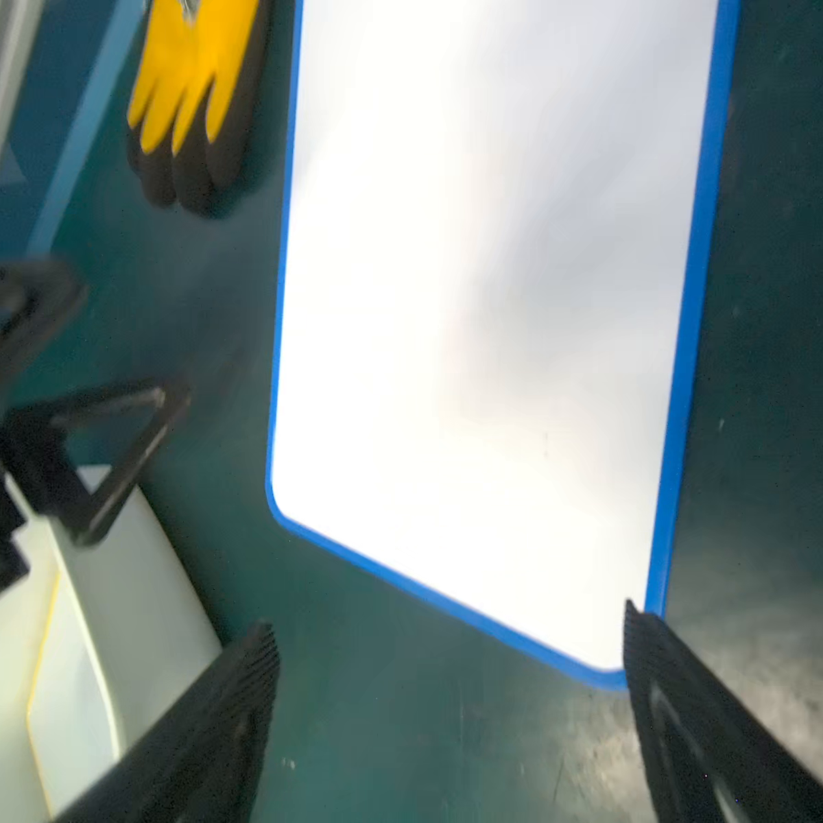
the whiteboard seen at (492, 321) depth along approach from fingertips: 0.12 metres
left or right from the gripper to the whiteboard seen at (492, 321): Right
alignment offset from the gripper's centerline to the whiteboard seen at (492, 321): Right by 0.02 metres, up by 0.03 metres
